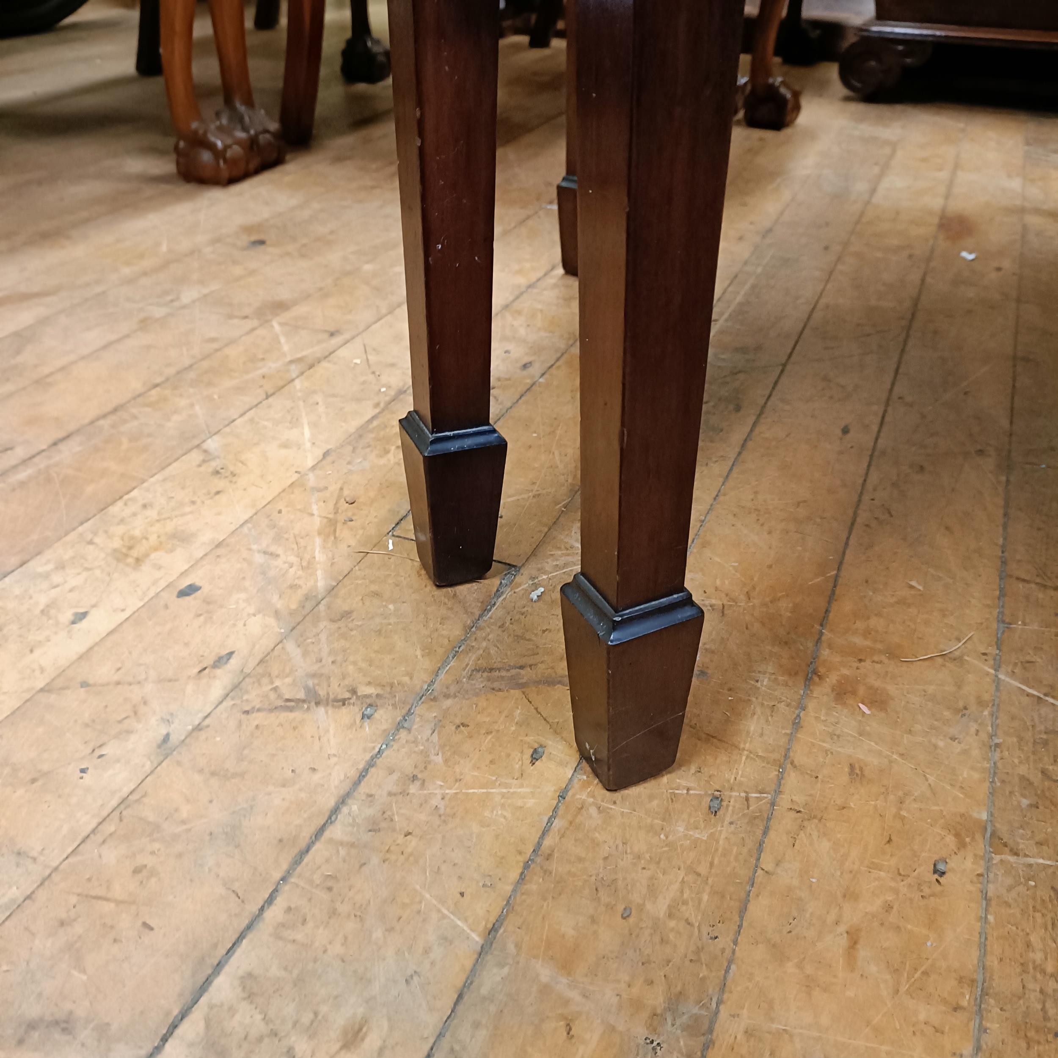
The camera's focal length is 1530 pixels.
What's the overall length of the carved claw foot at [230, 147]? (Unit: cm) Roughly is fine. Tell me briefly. 10 centimetres, roughly.
